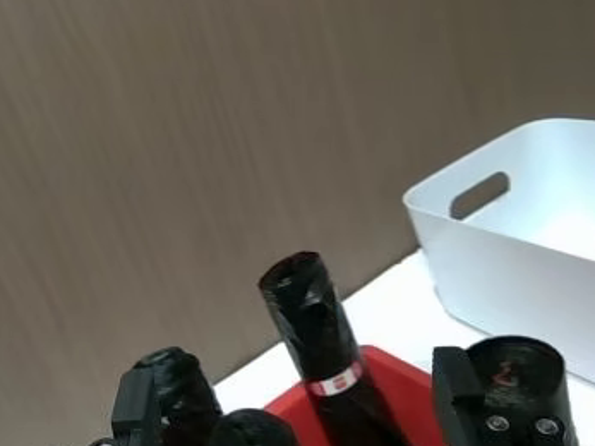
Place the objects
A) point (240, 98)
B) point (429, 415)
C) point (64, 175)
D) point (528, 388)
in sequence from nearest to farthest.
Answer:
point (528, 388)
point (429, 415)
point (64, 175)
point (240, 98)

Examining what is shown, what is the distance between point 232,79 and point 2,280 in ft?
0.802

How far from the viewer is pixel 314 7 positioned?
1.979ft

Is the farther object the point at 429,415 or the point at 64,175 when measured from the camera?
the point at 64,175

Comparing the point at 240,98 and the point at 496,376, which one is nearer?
the point at 496,376

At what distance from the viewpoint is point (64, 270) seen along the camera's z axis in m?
0.524

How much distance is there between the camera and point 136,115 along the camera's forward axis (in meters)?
0.531

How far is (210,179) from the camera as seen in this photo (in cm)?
58.0

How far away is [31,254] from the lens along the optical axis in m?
0.508

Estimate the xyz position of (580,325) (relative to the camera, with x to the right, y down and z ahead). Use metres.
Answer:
(0.192, 0.069, 0.476)

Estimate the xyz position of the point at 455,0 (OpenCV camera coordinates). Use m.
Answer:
(0.166, -0.233, 0.698)

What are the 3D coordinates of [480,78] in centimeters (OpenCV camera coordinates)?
(20.2, -16.0, 74.2)

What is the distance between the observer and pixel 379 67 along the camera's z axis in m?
0.660

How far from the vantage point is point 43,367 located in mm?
530

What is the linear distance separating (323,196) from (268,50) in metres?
0.151

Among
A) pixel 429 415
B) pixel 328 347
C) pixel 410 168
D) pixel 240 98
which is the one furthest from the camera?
pixel 410 168

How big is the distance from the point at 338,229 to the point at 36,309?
0.291 m

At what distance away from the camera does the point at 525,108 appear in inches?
31.29

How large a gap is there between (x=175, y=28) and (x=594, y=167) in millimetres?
399

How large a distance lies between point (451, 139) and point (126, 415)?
622mm

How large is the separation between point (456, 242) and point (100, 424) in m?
0.326

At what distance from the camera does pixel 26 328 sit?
0.517 m

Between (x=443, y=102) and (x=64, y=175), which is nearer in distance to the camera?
(x=64, y=175)
